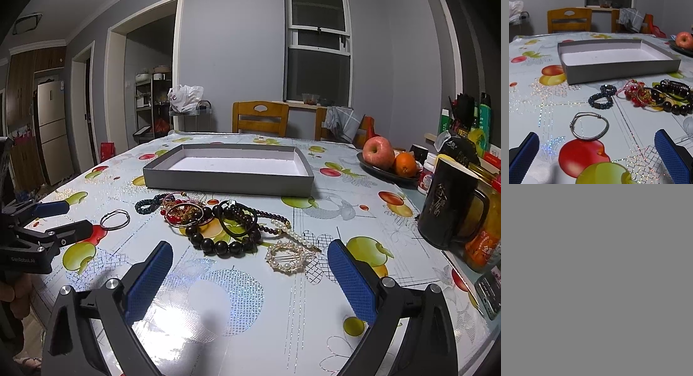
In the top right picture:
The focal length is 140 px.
From the viewpoint of this photo, the spot at pixel (621, 21) is 47.1 in away.
Comparing the grey shallow box @ (619, 68) with the spot at pixel (554, 29), the nearer to the camera is the grey shallow box @ (619, 68).
Seen from the camera, the spot at pixel (569, 36) lies at a depth of 24.4 in.
The camera depth at the spot at pixel (515, 30) is 46.7 in.
In this image, the depth of the spot at pixel (549, 154) is roughly 5.4 in.
